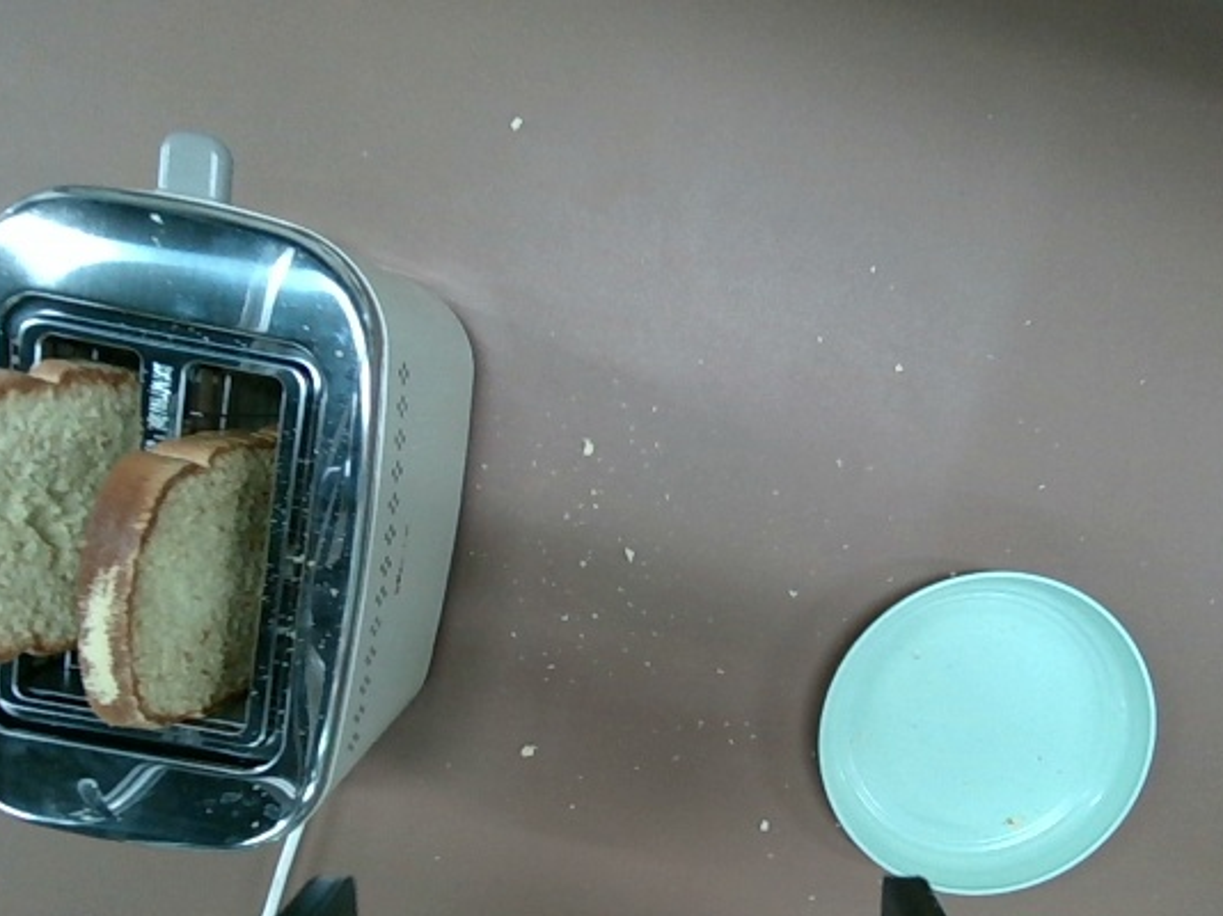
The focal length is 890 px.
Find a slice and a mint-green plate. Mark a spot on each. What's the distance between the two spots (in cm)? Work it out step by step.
Slice: at (33, 440), depth ≈ 30.0 cm
Mint-green plate: at (988, 715), depth ≈ 53.2 cm
Difference in the image plane ≈ 42.8 cm
Depth difference = 53.2 - 30.0 = 23.2 cm
Total distance = sqrt(difference in the image plane^2 + depth difference^2) = sqrt(42.8^2 + 23.2^2) = 48.7 cm
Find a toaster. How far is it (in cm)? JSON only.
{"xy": [246, 321], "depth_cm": 31.4}
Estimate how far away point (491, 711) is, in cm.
53.0
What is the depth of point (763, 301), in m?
0.494
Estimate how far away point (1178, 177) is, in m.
0.487
